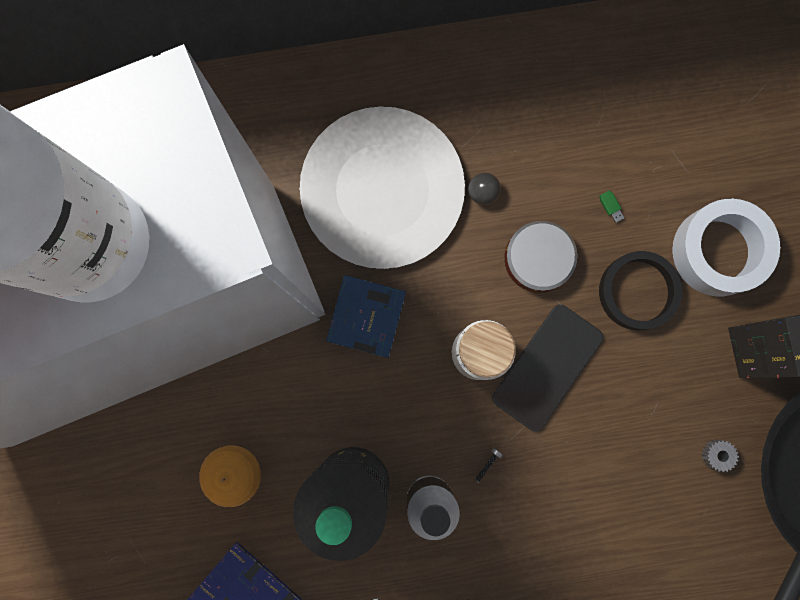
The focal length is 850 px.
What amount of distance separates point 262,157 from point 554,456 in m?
0.518

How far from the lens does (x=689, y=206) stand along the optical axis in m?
1.058

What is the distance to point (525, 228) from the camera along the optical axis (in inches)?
40.15

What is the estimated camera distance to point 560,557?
101.6 centimetres

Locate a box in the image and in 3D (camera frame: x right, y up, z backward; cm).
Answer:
(366, 316), at (-4.0, -2.0, -101.7)

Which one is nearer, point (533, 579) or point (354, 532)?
point (354, 532)

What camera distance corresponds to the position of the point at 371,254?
1.038 m

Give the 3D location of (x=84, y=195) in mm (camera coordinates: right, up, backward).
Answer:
(-179, 59, -481)

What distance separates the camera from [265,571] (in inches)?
39.33

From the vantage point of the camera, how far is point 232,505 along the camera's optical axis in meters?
0.975

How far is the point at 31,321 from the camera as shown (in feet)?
1.966

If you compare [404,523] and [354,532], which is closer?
[354,532]

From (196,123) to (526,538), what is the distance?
2.143 ft

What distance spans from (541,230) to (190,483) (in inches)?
20.61

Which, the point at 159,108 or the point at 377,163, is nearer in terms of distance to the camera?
the point at 159,108

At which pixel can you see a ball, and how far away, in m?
(484, 188), 1.020 m

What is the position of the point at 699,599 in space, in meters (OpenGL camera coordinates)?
(0.358, -0.358, -1.011)

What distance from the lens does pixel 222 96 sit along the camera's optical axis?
3.516ft

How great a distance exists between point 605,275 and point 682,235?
104mm
